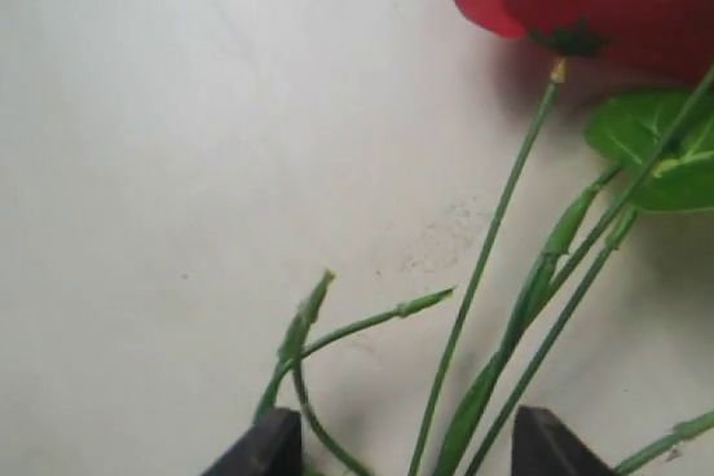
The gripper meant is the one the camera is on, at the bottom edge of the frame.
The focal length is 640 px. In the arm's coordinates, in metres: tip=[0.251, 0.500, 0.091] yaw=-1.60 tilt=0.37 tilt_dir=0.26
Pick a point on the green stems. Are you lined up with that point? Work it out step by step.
Green stems: pixel (472, 388)
Going straight down, the gripper lands at: (437, 375)
Offset right in the image ~ 0.012 m
Offset up in the image ~ -0.004 m
Image right, in the arm's axes = (cos(yaw), sin(yaw)) = (cos(-1.60), sin(-1.60)) = (-0.029, -1.000)
Image up, in the arm's axes = (-sin(yaw), cos(yaw)) = (1.000, -0.029)
Move = offset right * image right + offset up * image up = 0.012 * (-0.029, -1.000) + (-0.004) * (1.000, -0.029) = (-0.004, -0.012) m
Goal = tip + move = (0.251, 0.500) + (-0.004, -0.012) = (0.247, 0.488) m
Distance to move = sqrt((-0.004)**2 + (-0.012)**2) = 0.013 m
Lined up (within 0.02 m)? 0.013 < 0.02, so yes
